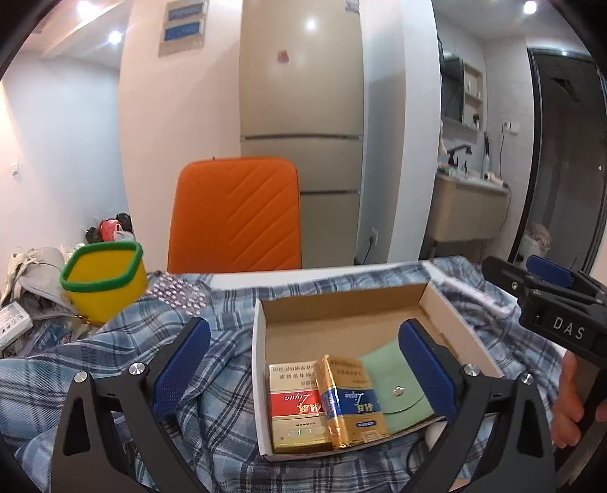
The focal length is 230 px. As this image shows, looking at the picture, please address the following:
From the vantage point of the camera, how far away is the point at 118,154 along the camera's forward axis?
2160mm

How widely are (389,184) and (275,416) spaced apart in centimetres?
126.0

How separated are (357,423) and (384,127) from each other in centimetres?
138.0

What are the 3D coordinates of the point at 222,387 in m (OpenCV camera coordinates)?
(-0.083, 0.141, 0.204)

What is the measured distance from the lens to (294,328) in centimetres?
27.9

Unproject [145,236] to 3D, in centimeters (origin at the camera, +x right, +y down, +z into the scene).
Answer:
(-115.0, -12.6, 143.1)

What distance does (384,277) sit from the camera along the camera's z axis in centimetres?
38.7

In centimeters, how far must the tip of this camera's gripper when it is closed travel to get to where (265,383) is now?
12.0

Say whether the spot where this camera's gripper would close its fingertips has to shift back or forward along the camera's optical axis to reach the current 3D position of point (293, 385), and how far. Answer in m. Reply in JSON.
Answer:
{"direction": "forward", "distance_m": 0.055}

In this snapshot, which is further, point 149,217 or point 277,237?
point 149,217

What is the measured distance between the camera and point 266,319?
11.08 inches

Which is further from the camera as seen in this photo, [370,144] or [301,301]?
[370,144]

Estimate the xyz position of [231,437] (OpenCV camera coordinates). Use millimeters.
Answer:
(-62, 162, 150)

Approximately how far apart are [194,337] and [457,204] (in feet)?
4.899

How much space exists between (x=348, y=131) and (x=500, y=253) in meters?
1.668

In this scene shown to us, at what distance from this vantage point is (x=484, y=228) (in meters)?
1.308

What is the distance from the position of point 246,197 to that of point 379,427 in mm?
511

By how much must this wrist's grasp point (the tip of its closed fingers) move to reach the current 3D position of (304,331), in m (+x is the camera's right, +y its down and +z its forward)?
(0.003, 0.061, 0.144)

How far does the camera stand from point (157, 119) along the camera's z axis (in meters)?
1.075

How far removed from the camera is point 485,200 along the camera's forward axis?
3.872 feet

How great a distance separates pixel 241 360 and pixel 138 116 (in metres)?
1.608

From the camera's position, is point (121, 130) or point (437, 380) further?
point (121, 130)

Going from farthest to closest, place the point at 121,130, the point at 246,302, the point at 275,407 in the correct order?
the point at 121,130 → the point at 246,302 → the point at 275,407

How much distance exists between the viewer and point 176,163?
4.086ft

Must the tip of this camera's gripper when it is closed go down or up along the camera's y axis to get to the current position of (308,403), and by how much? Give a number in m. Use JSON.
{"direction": "down", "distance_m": 0.093}

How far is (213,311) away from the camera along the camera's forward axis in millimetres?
298

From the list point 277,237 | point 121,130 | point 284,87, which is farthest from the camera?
point 121,130
